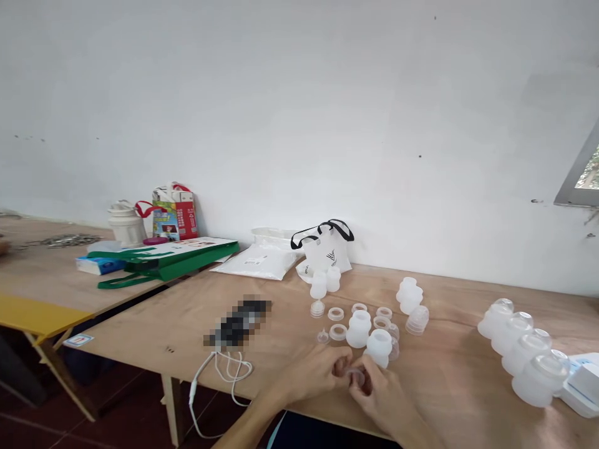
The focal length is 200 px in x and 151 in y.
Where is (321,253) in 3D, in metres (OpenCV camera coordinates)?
(0.071, 0.122, 0.622)

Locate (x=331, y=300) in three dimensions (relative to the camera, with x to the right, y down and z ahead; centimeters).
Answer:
(10.0, 30.9, 59.7)

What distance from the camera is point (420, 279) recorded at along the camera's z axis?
28.00 inches

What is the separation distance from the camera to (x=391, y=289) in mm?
642

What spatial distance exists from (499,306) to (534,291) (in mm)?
442

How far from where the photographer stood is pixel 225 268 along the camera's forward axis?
803mm

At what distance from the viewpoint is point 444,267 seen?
72.1 centimetres

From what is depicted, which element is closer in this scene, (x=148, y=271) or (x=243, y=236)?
(x=148, y=271)

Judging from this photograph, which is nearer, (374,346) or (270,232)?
(374,346)

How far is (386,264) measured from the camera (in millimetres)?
800

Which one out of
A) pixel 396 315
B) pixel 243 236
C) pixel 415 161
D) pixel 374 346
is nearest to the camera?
pixel 374 346

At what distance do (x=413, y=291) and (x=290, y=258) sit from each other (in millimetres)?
464

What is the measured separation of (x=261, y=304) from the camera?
57.1 centimetres

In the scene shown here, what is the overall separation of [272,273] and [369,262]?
1.321 feet

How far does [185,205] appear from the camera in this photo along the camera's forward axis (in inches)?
39.72

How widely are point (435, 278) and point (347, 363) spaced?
597 mm

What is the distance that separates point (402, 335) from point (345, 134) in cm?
83.1

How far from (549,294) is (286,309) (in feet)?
3.147

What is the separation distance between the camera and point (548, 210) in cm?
55.2

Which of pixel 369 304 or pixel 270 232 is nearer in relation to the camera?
pixel 369 304

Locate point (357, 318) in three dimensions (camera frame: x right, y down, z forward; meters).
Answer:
(0.128, 0.274, 0.418)

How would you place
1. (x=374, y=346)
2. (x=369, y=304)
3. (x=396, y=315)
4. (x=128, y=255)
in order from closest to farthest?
1. (x=374, y=346)
2. (x=396, y=315)
3. (x=369, y=304)
4. (x=128, y=255)

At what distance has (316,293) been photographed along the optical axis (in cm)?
61.5
